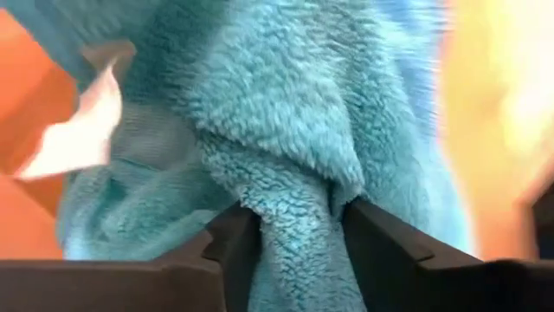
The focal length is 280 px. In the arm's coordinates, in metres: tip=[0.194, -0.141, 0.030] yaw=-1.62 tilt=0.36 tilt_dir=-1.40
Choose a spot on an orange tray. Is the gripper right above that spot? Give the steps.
Orange tray: at (25, 113)
Where the gripper would land: (304, 207)
Gap right in the picture: about -0.098 m
Gap up in the picture: about 0.037 m
Picture right, in the arm's axes = (cos(yaw), sin(yaw)) = (cos(-1.62), sin(-1.62)) = (-0.049, -0.999)
Picture up, in the arm's axes = (-sin(yaw), cos(yaw)) = (0.999, -0.049)
Move = gap right * picture right + gap up * picture up = -0.098 * (-0.049, -0.999) + 0.037 * (0.999, -0.049) = (0.042, 0.096) m
New position = tip + move = (0.194, -0.141) + (0.042, 0.096) = (0.236, -0.045) m
Distance to move = sqrt(0.042^2 + 0.096^2) = 0.105 m
Lined up (within 0.02 m)? 0.105 >= 0.02, so no
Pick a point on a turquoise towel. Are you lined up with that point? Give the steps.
Turquoise towel: at (294, 251)
Where the gripper would land: (304, 207)
Gap right in the picture: about -0.014 m
Gap up in the picture: about -0.003 m
Picture right, in the arm's axes = (cos(yaw), sin(yaw)) = (cos(-1.62), sin(-1.62)) = (-0.049, -0.999)
Picture up, in the arm's axes = (-sin(yaw), cos(yaw)) = (0.999, -0.049)
Move = gap right * picture right + gap up * picture up = -0.014 * (-0.049, -0.999) + (-0.003) * (0.999, -0.049) = (-0.002, 0.014) m
New position = tip + move = (0.194, -0.141) + (-0.002, 0.014) = (0.192, -0.127) m
Distance to move = sqrt((-0.002)^2 + 0.014^2) = 0.014 m
Lined up (within 0.02 m)? 0.014 < 0.02, so yes
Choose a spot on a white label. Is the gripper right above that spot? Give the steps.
White label: at (82, 130)
Where the gripper would land: (304, 207)
Gap right in the picture: about -0.079 m
Gap up in the picture: about 0.030 m
Picture right, in the arm's axes = (cos(yaw), sin(yaw)) = (cos(-1.62), sin(-1.62)) = (-0.049, -0.999)
Picture up, in the arm's axes = (-sin(yaw), cos(yaw)) = (0.999, -0.049)
Move = gap right * picture right + gap up * picture up = -0.079 * (-0.049, -0.999) + 0.030 * (0.999, -0.049) = (0.034, 0.077) m
New position = tip + move = (0.194, -0.141) + (0.034, 0.077) = (0.228, -0.064) m
Distance to move = sqrt(0.034^2 + 0.077^2) = 0.084 m
Lined up (within 0.02 m)? 0.084 >= 0.02, so no
